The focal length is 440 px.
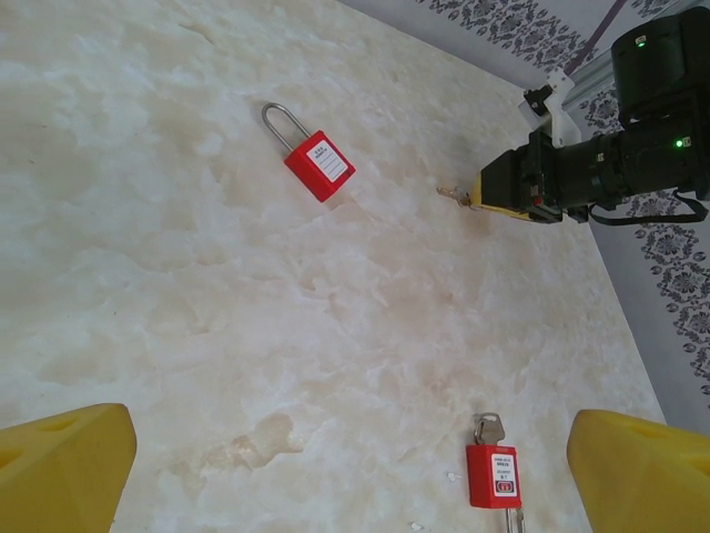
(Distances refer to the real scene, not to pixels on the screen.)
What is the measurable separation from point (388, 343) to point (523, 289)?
0.737 feet

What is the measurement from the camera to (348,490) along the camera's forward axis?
0.925 feet

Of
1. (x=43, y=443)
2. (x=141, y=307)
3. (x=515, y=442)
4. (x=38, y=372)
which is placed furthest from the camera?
(x=515, y=442)

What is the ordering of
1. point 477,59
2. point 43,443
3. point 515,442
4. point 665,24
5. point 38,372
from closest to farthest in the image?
1. point 43,443
2. point 38,372
3. point 665,24
4. point 515,442
5. point 477,59

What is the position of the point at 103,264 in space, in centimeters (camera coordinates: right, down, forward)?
(-13.7, -0.3, 24.3)

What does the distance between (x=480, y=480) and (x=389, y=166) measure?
0.287 m

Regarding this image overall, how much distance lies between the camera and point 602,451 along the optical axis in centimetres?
8.3

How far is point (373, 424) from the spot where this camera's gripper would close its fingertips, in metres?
0.231

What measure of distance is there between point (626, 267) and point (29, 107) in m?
0.765

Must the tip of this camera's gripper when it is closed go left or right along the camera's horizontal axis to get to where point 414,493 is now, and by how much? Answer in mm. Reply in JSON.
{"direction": "right", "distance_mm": 47}

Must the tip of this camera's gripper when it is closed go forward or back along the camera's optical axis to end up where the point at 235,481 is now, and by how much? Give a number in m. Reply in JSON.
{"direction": "forward", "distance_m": 0.150}

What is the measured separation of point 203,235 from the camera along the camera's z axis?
0.935 ft

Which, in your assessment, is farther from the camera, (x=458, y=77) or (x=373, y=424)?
(x=458, y=77)

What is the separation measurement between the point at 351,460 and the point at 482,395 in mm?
155

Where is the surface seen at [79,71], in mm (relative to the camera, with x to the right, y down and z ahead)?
(-170, -126, 274)

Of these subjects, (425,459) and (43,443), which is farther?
(425,459)

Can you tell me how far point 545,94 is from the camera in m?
0.416

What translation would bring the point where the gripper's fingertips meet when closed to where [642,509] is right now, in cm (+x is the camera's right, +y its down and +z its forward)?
(4.9, 0.6, -2.1)

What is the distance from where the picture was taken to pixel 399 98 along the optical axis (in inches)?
18.94

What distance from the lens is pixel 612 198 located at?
1.208ft

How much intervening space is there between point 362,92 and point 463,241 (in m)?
0.184

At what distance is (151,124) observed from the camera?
290mm

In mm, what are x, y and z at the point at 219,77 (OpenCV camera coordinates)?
(-101, -151, 340)

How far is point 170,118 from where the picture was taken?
30.1cm

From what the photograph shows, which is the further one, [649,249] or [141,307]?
[649,249]

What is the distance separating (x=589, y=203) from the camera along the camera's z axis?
388 mm

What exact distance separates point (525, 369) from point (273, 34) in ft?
1.323
